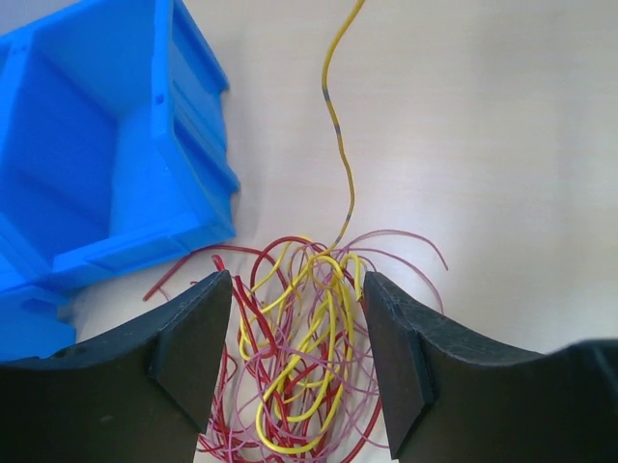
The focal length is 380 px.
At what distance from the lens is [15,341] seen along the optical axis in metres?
0.264

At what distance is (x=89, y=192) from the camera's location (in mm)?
349

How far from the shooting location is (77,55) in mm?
360

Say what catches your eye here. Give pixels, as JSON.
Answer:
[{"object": "tangled cables", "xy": [299, 367]}]

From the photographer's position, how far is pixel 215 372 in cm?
12.4

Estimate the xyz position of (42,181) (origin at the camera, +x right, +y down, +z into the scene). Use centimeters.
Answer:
(-21.7, -4.5, 30.2)

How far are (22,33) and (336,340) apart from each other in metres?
0.388

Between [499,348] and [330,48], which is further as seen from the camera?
[330,48]

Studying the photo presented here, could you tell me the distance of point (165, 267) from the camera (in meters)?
0.329

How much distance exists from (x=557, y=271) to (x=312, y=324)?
0.163m

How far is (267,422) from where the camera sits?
23.0 cm

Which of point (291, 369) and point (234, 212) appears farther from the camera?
point (234, 212)

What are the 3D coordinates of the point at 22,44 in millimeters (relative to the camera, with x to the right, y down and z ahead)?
(-258, -171, 334)

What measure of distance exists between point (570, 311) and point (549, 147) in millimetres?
123

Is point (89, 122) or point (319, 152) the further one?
point (89, 122)

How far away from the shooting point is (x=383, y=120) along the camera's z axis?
1.082ft

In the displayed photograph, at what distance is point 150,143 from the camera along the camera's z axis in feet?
1.298

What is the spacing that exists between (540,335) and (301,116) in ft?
0.865
